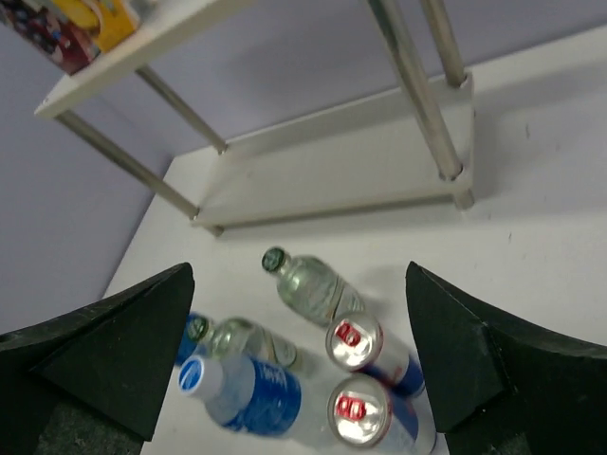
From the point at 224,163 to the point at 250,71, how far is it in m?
0.184

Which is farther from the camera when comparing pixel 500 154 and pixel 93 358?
pixel 500 154

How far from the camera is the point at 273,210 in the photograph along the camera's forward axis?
0.575 meters

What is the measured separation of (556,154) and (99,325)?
1.673 ft

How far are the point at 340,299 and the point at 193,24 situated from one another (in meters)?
0.302

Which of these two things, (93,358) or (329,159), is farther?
(329,159)

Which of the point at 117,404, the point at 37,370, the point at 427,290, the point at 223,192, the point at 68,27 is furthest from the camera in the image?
the point at 223,192

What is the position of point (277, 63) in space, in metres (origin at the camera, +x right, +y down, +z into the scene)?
(-0.063, -0.298, 0.685)

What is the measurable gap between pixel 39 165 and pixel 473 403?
36.66 inches

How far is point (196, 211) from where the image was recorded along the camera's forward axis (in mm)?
681

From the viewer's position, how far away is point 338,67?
0.658 meters

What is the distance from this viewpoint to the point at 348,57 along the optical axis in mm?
636

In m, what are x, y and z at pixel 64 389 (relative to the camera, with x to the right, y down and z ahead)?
(-0.049, 0.033, 0.074)

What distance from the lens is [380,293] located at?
0.475m

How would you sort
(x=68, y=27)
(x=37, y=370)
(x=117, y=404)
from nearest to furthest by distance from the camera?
(x=37, y=370)
(x=117, y=404)
(x=68, y=27)

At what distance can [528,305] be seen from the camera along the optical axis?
376mm

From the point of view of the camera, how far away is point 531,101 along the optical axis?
503mm

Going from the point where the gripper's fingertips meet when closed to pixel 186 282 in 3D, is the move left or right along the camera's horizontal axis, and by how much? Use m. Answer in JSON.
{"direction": "left", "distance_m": 0.042}

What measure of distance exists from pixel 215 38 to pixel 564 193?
1.994 ft

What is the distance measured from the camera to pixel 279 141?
0.664 metres

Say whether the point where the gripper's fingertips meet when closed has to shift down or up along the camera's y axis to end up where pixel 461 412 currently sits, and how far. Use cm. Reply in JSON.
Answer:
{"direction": "down", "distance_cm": 2.8}

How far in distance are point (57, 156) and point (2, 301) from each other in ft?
1.030

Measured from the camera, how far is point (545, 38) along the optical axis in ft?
1.780

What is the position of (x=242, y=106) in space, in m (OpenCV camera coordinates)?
(-0.148, -0.255, 0.800)

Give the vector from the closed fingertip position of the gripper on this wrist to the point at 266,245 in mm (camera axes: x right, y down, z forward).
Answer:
(-72, 17, 489)

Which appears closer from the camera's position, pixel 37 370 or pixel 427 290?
pixel 37 370

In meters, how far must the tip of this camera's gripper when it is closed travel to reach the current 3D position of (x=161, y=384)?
0.062
